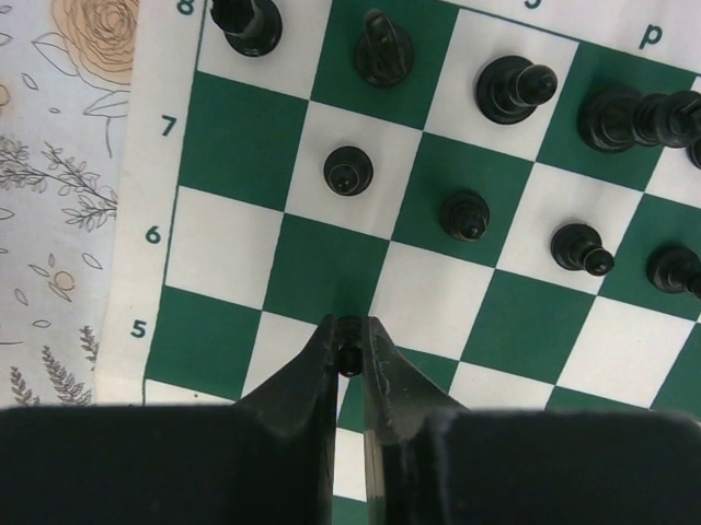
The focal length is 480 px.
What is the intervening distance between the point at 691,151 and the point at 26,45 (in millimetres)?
211

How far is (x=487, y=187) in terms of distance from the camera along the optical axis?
0.504 ft

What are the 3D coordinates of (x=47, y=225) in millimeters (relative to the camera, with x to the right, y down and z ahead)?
(-108, -13, 168)

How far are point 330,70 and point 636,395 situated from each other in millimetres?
158

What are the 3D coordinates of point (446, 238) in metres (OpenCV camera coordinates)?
(0.032, -0.008, 0.159)

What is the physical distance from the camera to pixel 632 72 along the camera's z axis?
141 mm

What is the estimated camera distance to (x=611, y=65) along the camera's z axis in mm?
141

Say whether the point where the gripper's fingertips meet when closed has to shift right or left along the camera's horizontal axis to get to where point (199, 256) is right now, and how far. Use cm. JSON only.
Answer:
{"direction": "left", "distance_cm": 5.3}

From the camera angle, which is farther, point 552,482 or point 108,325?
point 108,325

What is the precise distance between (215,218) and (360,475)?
116 mm

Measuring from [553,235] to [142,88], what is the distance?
0.465ft

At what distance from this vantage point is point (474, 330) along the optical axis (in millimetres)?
168

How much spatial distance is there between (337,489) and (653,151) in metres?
0.17

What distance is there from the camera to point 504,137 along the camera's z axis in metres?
0.15

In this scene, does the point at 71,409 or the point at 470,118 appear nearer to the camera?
the point at 71,409

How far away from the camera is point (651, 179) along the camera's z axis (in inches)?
5.91

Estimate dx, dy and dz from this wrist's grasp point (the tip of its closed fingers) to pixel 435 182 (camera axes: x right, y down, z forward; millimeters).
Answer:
(27, -46, 5)

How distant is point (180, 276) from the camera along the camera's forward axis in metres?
0.17

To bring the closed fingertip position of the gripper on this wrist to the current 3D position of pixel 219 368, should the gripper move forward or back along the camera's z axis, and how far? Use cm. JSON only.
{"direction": "forward", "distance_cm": 2.9}

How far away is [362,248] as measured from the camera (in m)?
0.16

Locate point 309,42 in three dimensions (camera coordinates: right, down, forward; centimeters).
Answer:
(-1.3, -6.7, 14.4)

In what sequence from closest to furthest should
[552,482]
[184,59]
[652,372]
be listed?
[552,482] → [184,59] → [652,372]

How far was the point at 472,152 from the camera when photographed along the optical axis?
15.1 centimetres

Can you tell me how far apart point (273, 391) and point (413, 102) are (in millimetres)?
101

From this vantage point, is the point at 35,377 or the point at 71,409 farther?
the point at 35,377

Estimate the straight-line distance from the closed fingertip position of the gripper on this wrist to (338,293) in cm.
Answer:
2.1

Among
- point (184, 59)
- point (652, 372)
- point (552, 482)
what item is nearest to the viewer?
point (552, 482)
